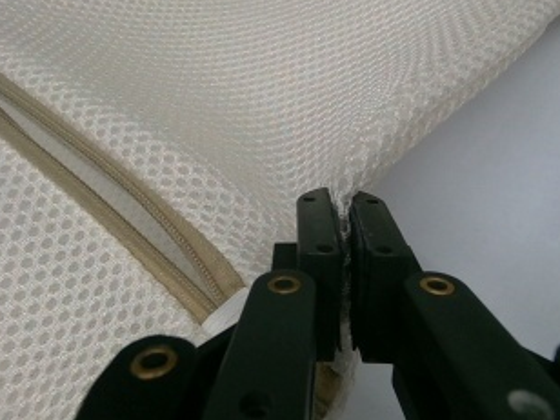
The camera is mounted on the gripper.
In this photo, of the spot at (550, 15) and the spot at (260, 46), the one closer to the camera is the spot at (550, 15).
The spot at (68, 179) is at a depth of 5.2 in.
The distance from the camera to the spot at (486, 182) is 5.8 in.
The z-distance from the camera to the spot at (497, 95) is 6.6 in.
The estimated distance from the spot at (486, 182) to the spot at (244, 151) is 3.7 in.
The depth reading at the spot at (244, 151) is 5.8 in.
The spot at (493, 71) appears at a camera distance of 5.2 in.
